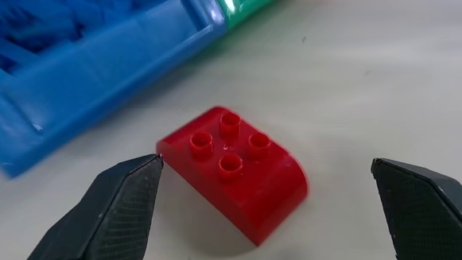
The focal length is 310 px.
How wide is the red block at [249, 177], so I know how far to open the claw? In inches, please. Just the number.
1.3
Range to the red block at [249, 177]? In inches, please. Just the number.
4.6
length the red block at [249, 177] please
In inches, please. Just the number.
2.2
